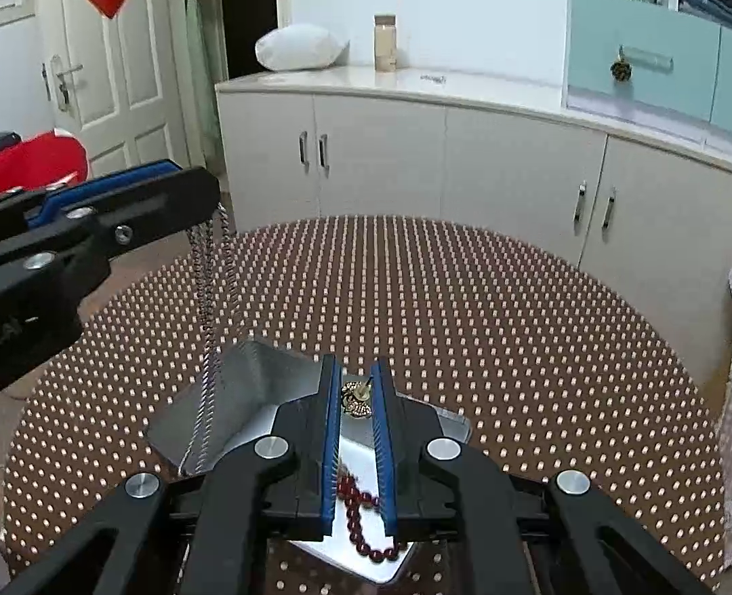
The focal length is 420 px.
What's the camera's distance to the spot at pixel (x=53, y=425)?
~25.0 cm
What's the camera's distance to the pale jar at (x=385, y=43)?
~116.3 cm
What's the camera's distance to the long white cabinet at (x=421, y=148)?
~96.6 cm
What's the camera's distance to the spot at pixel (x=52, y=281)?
~6.4 cm
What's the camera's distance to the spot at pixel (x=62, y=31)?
~112.2 cm
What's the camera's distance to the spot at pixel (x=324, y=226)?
~49.1 cm
